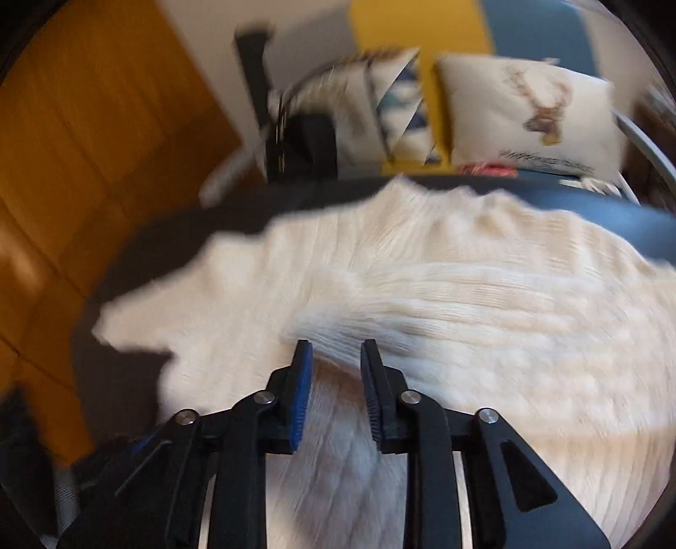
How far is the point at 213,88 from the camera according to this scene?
3.247ft

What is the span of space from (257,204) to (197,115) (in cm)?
109.6

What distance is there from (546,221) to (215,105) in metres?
1.475

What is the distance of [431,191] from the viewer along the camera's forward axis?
23.5 centimetres

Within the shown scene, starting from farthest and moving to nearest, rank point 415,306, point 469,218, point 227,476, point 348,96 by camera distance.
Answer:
point 348,96
point 469,218
point 415,306
point 227,476

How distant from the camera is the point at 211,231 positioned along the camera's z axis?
0.361m

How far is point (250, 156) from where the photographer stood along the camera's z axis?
695mm

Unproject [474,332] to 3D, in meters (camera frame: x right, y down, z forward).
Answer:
(0.080, 0.028, 0.131)

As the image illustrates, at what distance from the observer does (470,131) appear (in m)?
0.498

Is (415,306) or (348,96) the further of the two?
(348,96)

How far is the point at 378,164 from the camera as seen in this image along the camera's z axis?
68.1 cm

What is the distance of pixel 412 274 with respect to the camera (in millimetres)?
175

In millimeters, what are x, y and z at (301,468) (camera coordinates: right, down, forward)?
(-18, 105, 120)

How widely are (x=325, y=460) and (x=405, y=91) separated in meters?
0.704

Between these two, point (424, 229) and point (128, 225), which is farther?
point (128, 225)

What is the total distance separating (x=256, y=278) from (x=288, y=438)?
0.197 m

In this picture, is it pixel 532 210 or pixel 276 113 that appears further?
pixel 276 113

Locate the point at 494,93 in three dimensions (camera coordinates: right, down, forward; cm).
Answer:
(37.3, -43.5, 39.5)

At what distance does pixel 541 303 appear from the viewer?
0.127 meters

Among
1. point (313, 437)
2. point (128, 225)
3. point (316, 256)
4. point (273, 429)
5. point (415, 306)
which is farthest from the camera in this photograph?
point (128, 225)

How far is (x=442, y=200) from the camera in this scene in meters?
0.222

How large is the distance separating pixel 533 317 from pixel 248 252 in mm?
271

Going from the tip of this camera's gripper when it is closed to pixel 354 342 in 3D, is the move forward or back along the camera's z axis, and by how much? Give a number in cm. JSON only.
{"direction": "forward", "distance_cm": 2.3}

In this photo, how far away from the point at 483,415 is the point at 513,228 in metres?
0.171

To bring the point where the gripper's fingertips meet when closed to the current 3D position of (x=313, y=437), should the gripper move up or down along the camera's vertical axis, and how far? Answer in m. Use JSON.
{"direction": "down", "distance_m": 0.052}

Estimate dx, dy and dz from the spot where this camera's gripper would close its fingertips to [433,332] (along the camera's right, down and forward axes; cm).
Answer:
(5.6, -0.8, 1.0)

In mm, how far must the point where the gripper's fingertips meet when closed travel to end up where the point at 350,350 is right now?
22
